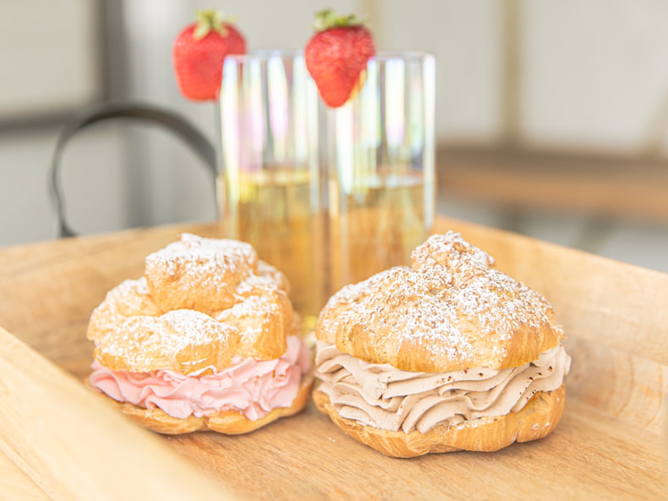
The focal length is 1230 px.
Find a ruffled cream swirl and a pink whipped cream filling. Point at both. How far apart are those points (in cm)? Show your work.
Ruffled cream swirl: pixel (431, 389), depth ≈ 47.3 cm
Pink whipped cream filling: pixel (213, 388), depth ≈ 49.8 cm
Offset across the image ≈ 8.6 cm
Depth offset = 49.8 - 47.3 = 2.5 cm
Total distance = √(offset across the image² + depth offset²) = √(8.6² + 2.5²) = 9.0 cm
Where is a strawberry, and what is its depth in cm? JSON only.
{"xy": [339, 56], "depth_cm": 53.5}
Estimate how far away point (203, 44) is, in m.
0.574
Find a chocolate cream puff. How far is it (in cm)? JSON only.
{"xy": [441, 356], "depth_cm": 45.8}
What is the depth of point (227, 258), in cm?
52.0
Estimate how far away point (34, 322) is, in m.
0.595
